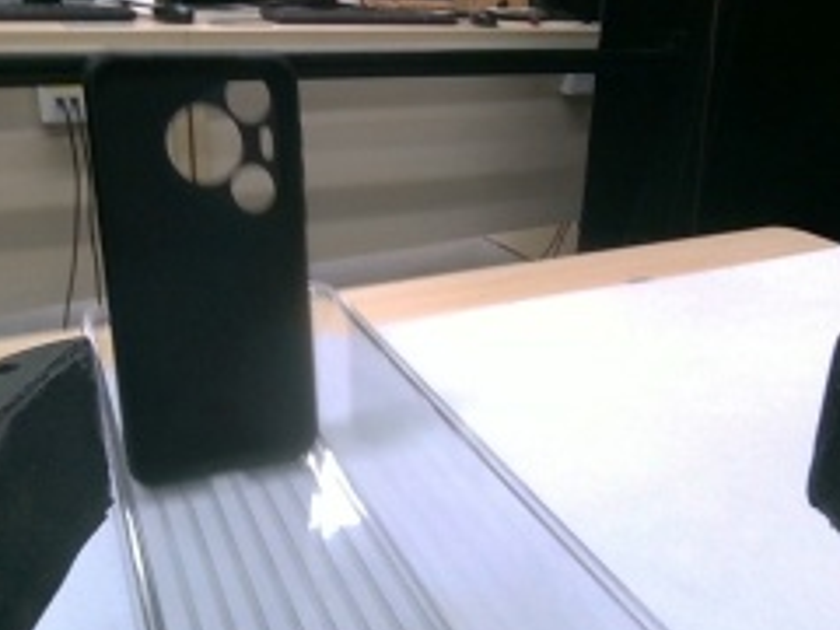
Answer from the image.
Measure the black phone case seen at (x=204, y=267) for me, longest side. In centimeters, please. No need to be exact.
16 cm.
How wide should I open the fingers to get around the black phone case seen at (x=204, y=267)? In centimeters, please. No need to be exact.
8 cm.
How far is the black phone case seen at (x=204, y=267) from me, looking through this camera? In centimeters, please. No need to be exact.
29 cm.
